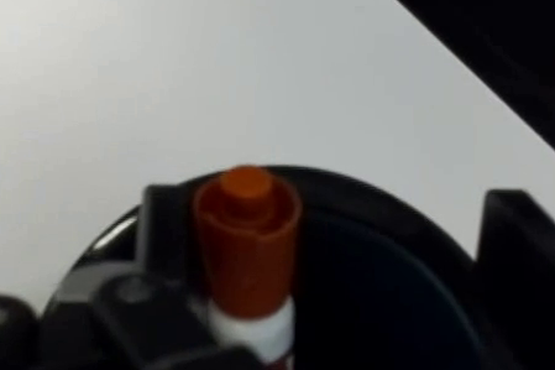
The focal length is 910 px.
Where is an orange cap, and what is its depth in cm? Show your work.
Location: (247, 201)
Edge pixels: (239, 167), (268, 314)
Size in pixels = sqrt((268 - 239)^2 + (314 - 167)^2) = 150 px
Actual size ≈ 2.9 cm
Depth = focal length * actual size / size in pixels = 910 * 2.9 / 150 = 17.6 cm
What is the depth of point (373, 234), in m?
0.179
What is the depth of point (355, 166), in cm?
27.4
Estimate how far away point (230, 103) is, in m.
0.271
